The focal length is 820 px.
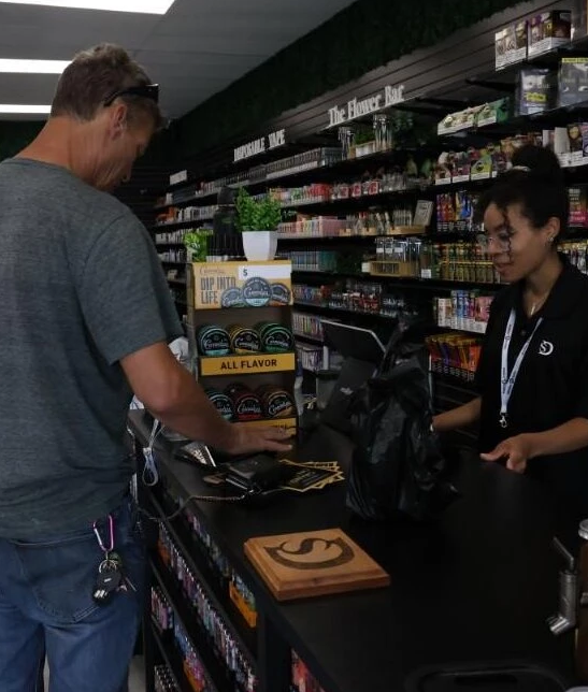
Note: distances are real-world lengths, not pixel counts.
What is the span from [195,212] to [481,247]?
6.81 m

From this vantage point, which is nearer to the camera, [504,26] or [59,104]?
[59,104]

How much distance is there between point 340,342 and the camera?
2.66 metres

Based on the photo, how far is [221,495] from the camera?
1.90m

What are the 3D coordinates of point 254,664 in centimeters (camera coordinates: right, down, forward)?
(-8, 63, 162)

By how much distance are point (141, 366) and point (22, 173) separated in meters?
0.44

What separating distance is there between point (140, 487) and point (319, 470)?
976 millimetres

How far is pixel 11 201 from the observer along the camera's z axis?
1.55m

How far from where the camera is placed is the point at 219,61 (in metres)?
8.47

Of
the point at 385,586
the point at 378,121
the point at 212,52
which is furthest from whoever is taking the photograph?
the point at 212,52

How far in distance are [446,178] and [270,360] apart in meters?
2.59

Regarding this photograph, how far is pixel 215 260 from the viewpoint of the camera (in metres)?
2.70

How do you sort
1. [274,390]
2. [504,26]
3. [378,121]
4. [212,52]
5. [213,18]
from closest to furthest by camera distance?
[274,390], [504,26], [378,121], [213,18], [212,52]

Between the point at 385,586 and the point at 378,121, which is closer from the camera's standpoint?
the point at 385,586

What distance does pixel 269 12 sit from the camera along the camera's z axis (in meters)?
6.57

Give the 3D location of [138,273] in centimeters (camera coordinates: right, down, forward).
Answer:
(-30, -14, 155)

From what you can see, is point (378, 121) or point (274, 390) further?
point (378, 121)

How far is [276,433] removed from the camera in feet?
7.05

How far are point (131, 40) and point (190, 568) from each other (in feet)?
20.5

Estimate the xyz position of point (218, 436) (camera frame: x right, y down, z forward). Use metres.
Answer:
(-0.17, 0.21, 1.85)

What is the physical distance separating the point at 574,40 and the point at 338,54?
332 cm

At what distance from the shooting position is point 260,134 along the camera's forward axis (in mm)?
8787

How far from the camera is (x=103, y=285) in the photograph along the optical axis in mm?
1536
